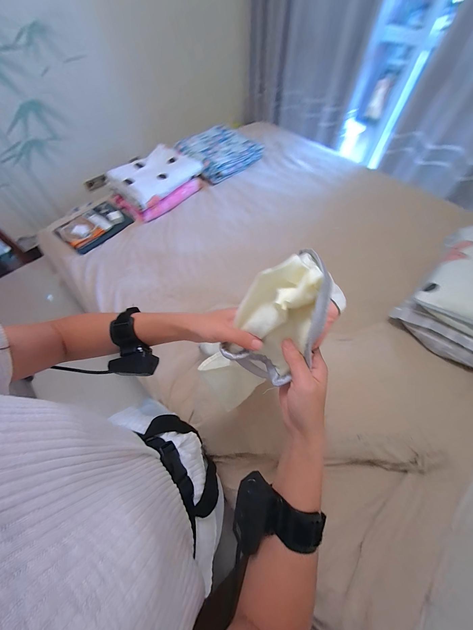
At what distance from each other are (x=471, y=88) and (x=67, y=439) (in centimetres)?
204.8

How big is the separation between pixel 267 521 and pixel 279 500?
0.02 metres

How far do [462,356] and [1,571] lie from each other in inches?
44.19

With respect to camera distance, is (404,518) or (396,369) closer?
(404,518)

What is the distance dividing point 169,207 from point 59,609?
1.40 metres

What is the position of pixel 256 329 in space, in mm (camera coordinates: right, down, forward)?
(23, 17, 269)

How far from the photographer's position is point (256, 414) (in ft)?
2.12

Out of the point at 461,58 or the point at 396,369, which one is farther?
the point at 461,58

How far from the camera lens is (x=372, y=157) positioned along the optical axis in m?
1.85

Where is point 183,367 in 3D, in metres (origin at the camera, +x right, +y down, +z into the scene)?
(-0.199, 0.201, 0.862)

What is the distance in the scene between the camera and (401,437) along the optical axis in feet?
2.13

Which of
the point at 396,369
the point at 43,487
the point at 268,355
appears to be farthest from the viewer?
the point at 396,369

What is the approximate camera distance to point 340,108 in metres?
1.57

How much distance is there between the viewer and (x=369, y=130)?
210.5cm

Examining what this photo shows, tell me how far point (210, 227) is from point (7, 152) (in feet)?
4.39

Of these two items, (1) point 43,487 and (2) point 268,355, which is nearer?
(1) point 43,487

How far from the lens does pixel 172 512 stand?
25.7 centimetres

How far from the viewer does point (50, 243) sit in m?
1.35

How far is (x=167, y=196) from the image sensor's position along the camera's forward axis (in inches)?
48.51

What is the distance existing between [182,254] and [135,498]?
1063 millimetres

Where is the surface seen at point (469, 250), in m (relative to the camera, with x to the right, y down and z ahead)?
(0.931, -0.258, 0.907)

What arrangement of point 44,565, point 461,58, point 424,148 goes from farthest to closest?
point 424,148 > point 461,58 > point 44,565

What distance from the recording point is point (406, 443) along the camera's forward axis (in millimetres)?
643
